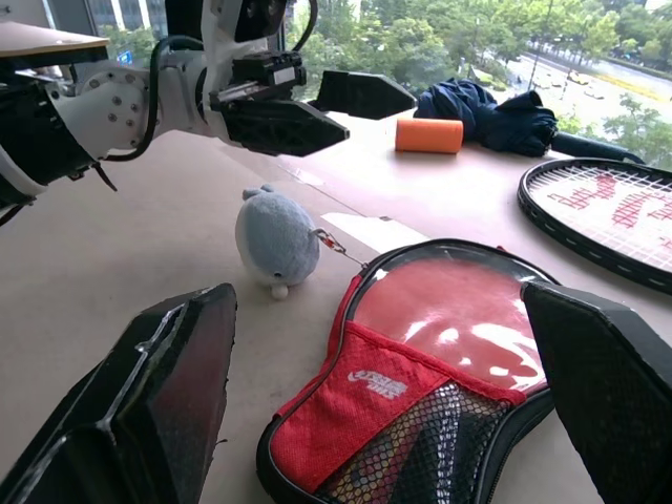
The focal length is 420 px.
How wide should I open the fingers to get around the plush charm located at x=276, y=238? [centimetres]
Around 7.4 cm, I'd say.
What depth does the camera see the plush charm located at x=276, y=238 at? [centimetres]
Close to 31.6 cm.
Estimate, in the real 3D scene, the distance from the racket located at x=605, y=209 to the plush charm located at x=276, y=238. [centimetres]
36.1 cm or so.
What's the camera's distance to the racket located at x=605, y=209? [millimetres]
It's roughly 440 mm from the lens.
